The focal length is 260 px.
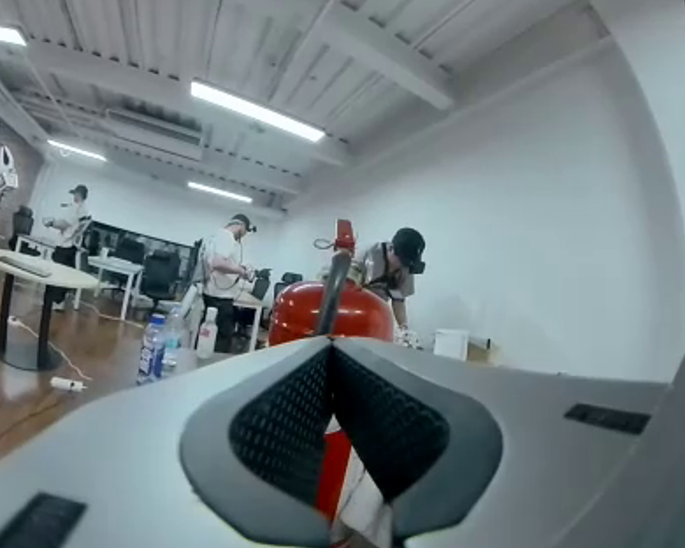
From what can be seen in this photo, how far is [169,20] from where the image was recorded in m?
1.32

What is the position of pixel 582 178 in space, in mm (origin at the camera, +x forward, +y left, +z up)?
(1221, -1472, 493)

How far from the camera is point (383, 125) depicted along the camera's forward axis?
9.092 ft

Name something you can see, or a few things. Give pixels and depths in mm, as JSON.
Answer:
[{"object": "extinguisher", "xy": [334, 322], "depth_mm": 219}]

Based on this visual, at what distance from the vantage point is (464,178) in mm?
1949

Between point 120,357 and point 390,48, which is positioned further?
point 390,48

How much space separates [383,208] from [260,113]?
5.230 feet

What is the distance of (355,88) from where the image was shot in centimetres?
221.4

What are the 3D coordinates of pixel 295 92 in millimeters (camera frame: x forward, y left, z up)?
(2344, 504, 1908)

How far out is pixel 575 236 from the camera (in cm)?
129.0

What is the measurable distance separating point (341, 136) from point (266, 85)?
1.28 m

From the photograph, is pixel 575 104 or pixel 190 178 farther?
pixel 190 178

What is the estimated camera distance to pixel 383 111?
2.56 m

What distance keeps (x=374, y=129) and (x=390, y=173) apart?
2.355 feet

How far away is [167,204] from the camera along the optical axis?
14.387ft

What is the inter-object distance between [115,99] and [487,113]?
14.691 feet

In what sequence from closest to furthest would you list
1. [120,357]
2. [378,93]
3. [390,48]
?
[120,357]
[390,48]
[378,93]

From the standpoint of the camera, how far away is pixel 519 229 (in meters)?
1.59
